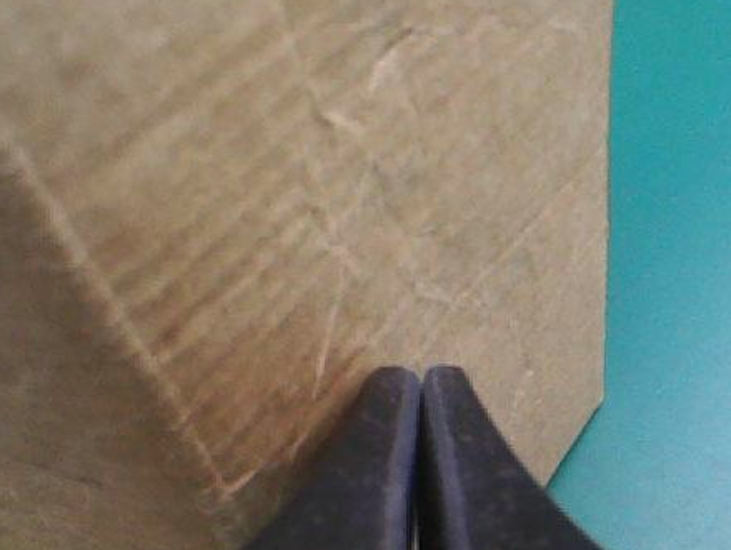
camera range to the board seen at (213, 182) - 0.08 m
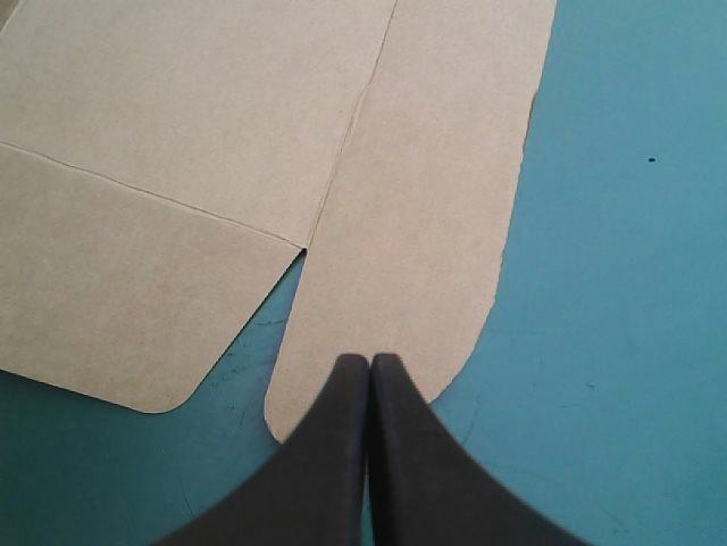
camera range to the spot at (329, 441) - 0.08 m
